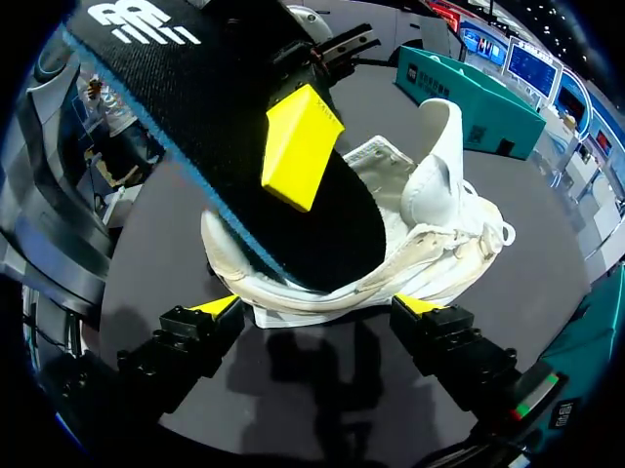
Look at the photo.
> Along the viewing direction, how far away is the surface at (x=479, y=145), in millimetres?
304
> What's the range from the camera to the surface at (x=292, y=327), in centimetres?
17.1
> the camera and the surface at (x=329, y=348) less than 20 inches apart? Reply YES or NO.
YES
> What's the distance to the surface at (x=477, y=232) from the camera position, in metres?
0.114
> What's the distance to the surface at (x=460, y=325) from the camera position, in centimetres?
6.5
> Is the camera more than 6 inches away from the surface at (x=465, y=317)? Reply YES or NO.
NO
